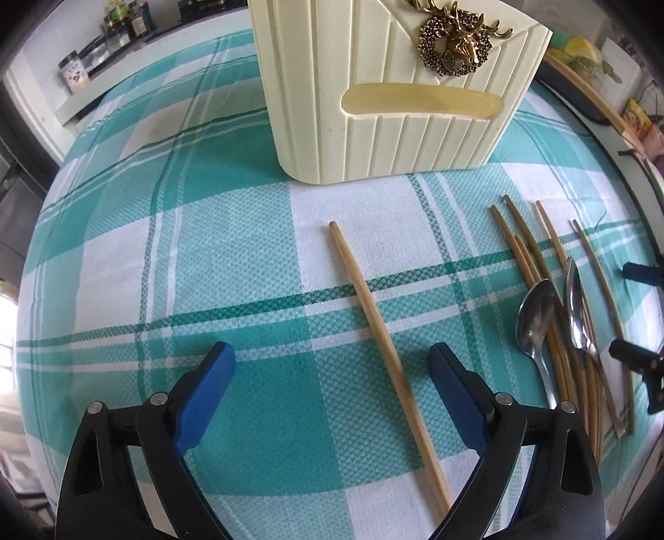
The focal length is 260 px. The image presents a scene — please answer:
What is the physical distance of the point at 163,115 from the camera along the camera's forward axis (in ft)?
0.642

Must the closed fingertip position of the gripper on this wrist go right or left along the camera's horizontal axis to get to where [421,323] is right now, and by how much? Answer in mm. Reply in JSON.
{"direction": "right", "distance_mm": 45}

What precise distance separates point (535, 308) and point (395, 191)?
106 millimetres

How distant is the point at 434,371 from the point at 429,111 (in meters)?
0.127

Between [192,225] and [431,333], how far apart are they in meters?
0.149

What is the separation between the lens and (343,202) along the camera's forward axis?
144 mm

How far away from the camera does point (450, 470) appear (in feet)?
0.292

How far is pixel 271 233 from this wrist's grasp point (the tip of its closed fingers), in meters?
0.066

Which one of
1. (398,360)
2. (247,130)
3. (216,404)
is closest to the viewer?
(216,404)

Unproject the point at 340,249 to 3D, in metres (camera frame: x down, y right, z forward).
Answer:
(-0.013, 0.005, 0.130)

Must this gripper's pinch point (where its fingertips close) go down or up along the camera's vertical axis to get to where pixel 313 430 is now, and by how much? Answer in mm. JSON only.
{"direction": "down", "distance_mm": 35}

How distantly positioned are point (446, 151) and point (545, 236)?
0.099 m

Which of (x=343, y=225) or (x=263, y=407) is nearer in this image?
(x=263, y=407)

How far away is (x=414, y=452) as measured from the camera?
9.5cm

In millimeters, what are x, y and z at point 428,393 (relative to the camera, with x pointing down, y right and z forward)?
(56, 47, 106)

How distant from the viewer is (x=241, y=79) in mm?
211

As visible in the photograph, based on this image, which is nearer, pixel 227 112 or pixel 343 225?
pixel 343 225

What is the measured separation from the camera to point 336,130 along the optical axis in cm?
11.0

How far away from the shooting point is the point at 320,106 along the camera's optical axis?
95 mm

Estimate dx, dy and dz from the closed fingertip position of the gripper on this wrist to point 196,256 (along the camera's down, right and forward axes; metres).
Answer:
(-0.045, -0.076, 0.001)

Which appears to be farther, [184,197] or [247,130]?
[247,130]

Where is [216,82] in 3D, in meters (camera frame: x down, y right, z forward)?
(-0.223, -0.131, 0.214)

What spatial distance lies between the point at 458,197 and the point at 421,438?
5.57 inches

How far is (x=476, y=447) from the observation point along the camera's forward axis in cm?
5.7

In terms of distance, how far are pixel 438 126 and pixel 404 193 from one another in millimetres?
47

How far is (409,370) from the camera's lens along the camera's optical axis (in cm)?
11.0

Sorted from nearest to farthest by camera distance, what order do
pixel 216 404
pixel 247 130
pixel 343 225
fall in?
pixel 216 404 → pixel 343 225 → pixel 247 130
